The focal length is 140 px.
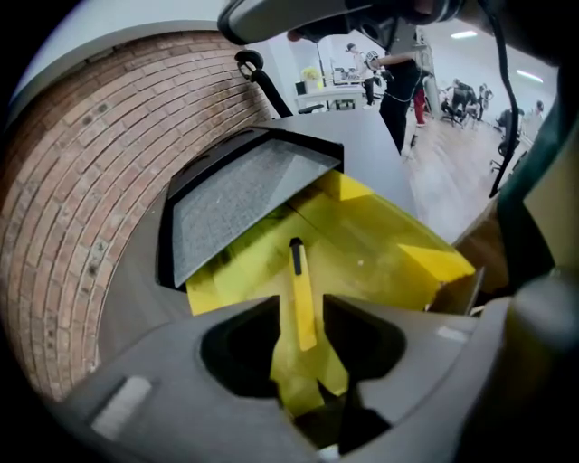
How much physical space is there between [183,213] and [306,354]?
0.211 metres

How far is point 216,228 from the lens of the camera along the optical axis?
118 mm

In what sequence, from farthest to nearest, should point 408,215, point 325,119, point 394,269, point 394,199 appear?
point 325,119 → point 394,199 → point 394,269 → point 408,215

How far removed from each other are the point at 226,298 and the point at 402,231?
0.197 meters

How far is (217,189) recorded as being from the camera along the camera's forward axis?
0.507 ft

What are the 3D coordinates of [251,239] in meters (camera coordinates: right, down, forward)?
(-0.055, 0.011, 0.175)

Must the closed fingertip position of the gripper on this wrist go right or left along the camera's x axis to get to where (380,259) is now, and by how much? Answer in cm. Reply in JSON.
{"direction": "right", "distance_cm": 8.3}

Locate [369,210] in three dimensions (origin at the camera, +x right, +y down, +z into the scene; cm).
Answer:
(8.1, -2.2, 13.3)

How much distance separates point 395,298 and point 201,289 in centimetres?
19.1

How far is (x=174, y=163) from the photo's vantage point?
18.59 inches

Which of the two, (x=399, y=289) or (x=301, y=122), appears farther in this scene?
(x=301, y=122)

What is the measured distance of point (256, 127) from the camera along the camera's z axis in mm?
227

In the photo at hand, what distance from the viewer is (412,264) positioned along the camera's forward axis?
0.369ft

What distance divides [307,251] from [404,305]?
0.375 ft

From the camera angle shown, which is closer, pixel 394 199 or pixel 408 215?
pixel 408 215

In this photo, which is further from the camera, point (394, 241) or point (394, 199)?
point (394, 199)

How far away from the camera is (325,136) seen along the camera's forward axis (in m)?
0.299

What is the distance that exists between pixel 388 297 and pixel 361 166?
20.2 centimetres

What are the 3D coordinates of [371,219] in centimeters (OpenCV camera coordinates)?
(8.6, -1.3, 13.8)

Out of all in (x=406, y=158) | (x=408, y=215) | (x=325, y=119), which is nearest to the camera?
(x=408, y=215)

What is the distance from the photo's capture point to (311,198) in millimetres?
190

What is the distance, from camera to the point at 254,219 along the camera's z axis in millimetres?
111

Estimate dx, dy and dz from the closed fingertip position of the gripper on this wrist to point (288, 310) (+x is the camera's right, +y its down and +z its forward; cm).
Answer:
(-1.3, 2.6, 1.4)

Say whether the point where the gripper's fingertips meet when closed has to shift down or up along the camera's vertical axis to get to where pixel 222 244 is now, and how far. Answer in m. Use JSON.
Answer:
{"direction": "up", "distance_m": 0.042}

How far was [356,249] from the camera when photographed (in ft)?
0.460

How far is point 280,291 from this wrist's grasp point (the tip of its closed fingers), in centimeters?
3.4

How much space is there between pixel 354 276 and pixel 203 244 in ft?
0.486
